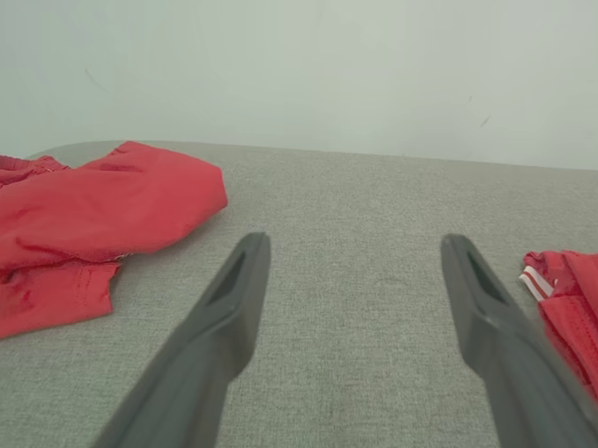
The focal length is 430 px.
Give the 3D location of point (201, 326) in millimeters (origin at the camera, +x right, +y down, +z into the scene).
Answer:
(-18, 18, 80)

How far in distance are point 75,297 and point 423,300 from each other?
0.662ft

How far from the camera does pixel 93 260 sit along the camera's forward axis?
0.264m

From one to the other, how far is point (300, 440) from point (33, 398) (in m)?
0.130

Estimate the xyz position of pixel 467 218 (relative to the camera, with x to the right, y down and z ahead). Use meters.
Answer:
(0.138, -0.004, 0.342)

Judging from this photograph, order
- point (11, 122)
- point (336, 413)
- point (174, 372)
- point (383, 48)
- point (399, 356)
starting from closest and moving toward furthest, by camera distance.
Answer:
point (174, 372)
point (336, 413)
point (399, 356)
point (383, 48)
point (11, 122)

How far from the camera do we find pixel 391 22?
1.836 feet

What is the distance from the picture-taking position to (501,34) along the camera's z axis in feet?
1.838

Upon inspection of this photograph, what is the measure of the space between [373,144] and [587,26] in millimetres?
345

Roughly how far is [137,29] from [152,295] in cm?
45.7

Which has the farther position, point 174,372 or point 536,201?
point 536,201

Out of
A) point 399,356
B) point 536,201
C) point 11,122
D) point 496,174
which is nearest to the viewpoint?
point 399,356

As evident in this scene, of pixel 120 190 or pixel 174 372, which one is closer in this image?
pixel 174 372

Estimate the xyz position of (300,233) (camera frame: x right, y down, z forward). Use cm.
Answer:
(0.1, 0.7, 31.8)

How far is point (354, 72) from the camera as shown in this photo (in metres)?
0.597

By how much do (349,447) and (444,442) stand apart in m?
0.044

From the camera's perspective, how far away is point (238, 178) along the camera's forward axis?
39.5 cm

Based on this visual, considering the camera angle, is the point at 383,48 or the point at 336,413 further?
the point at 383,48

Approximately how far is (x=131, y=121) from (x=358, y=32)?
1.165 ft

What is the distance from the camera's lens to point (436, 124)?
63.3 cm

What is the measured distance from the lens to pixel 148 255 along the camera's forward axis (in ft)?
0.970

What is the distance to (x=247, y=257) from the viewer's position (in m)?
0.097

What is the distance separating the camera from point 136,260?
0.956 feet
